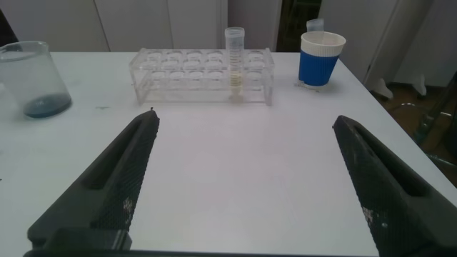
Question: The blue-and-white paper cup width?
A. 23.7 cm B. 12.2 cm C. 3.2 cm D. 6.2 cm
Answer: D. 6.2 cm

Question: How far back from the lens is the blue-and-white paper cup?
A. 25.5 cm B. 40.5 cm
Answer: B. 40.5 cm

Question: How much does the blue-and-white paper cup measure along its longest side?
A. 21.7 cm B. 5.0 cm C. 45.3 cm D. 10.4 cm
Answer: D. 10.4 cm

